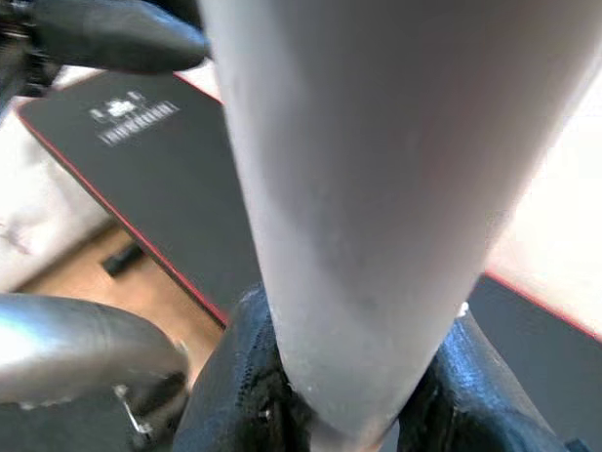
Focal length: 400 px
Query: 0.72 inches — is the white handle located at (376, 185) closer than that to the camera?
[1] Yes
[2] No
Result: [2]
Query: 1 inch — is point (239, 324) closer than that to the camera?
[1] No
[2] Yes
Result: [1]
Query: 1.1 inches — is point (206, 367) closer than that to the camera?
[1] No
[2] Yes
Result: [1]
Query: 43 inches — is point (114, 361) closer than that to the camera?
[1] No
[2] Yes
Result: [2]
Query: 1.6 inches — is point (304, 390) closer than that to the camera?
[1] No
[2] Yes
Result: [1]
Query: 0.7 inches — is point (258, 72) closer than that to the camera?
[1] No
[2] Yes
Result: [1]
